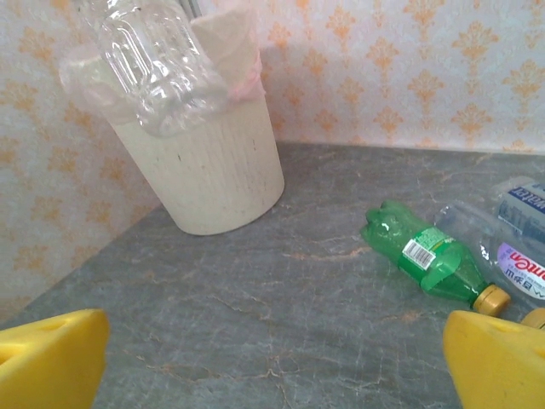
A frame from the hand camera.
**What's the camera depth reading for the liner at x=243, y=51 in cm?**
44.1

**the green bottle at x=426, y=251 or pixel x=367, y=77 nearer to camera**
green bottle at x=426, y=251

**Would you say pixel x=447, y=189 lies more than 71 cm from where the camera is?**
no

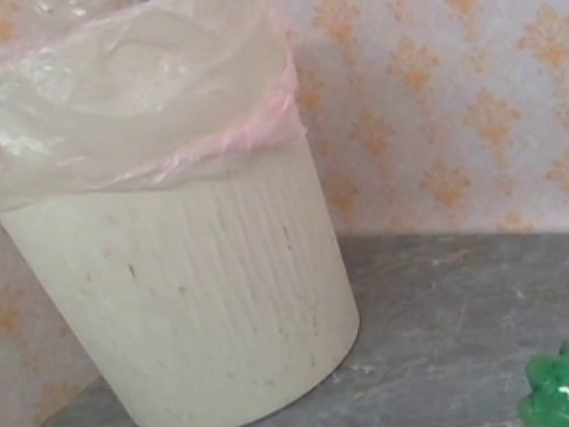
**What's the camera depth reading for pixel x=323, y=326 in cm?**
57.8

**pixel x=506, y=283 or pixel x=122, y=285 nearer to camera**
pixel x=122, y=285

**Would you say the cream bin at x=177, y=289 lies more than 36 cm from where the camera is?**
yes

